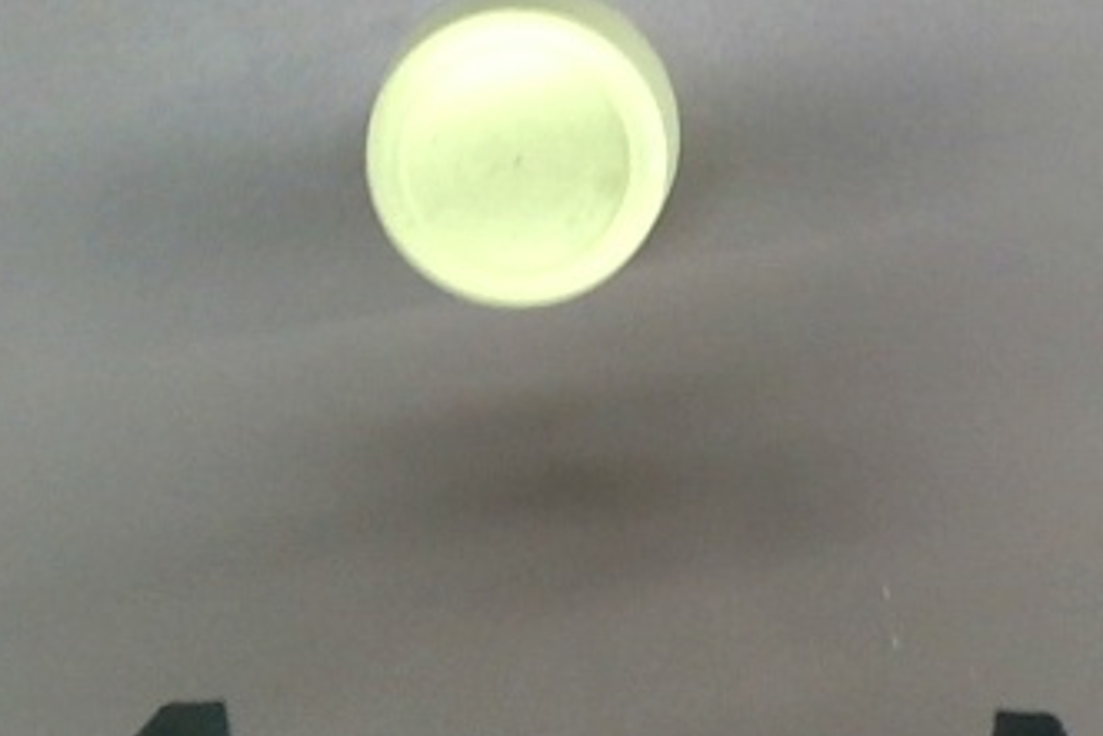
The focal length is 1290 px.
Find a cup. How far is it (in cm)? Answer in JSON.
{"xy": [521, 144], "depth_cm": 24.1}
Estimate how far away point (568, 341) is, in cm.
33.4
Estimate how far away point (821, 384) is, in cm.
34.4
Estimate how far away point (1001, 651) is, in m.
0.362
